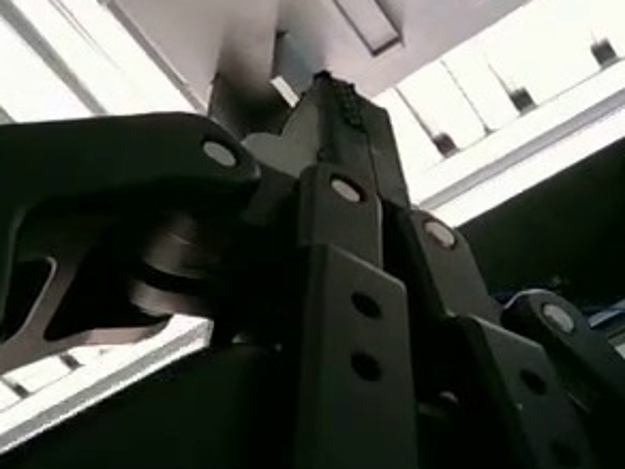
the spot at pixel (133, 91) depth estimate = 14.8 in
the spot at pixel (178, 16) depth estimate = 13.8 in
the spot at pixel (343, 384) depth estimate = 3.3 in
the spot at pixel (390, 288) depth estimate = 4.1 in
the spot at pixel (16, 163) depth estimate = 3.7 in
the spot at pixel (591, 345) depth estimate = 4.8 in
